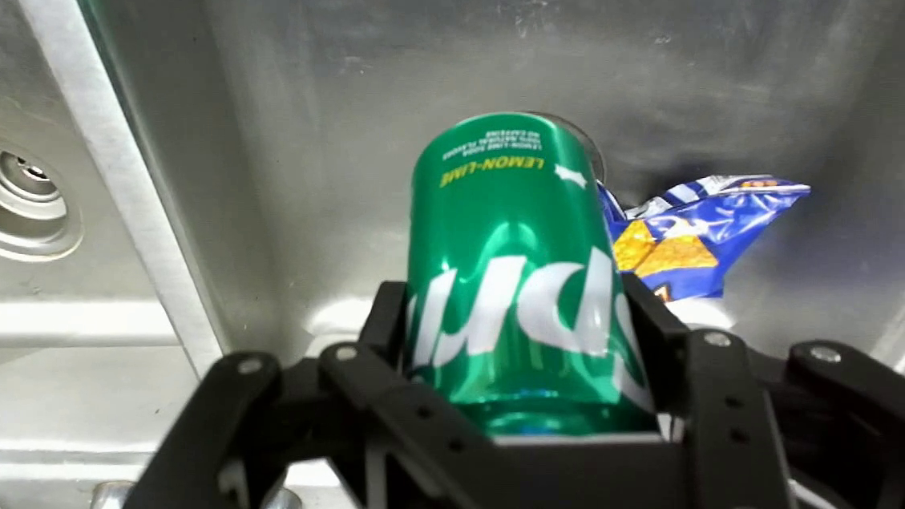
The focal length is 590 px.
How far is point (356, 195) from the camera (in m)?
0.412
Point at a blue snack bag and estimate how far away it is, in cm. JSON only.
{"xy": [682, 236], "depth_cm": 33.7}
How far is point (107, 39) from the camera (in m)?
0.219
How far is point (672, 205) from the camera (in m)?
0.352
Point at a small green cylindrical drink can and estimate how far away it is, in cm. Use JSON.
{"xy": [522, 343], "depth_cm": 12.3}
